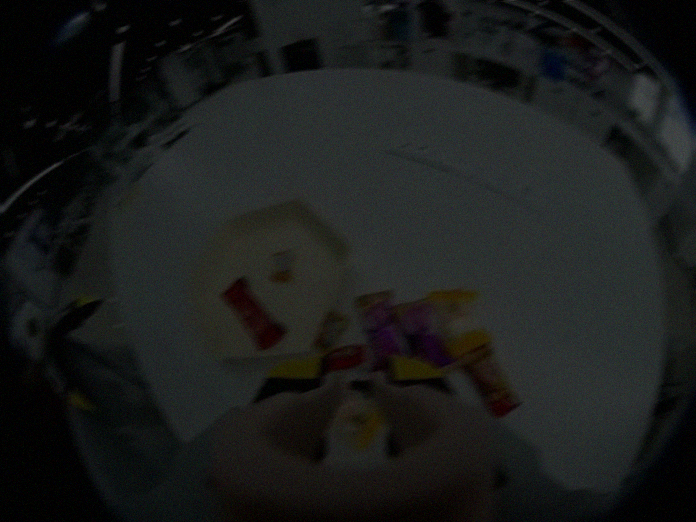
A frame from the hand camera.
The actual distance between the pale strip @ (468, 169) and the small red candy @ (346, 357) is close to 33.9 cm.
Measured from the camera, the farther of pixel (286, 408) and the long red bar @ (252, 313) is the long red bar @ (252, 313).
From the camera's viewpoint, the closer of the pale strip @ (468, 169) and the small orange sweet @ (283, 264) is the small orange sweet.
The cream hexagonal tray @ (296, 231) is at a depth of 29.9 cm.
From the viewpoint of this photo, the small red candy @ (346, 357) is 20.3 cm away.
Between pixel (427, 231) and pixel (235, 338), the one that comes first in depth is pixel (235, 338).
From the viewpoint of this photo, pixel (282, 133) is 48.4 cm away.
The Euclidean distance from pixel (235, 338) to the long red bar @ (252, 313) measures 4.2 cm.
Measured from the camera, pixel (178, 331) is 25.0 cm away.
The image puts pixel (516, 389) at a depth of 16.5 cm.
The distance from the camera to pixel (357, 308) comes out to 24.1 cm.
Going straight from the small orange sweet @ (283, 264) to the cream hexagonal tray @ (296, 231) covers 5.7 cm.
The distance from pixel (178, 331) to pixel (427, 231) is 37.5 cm.
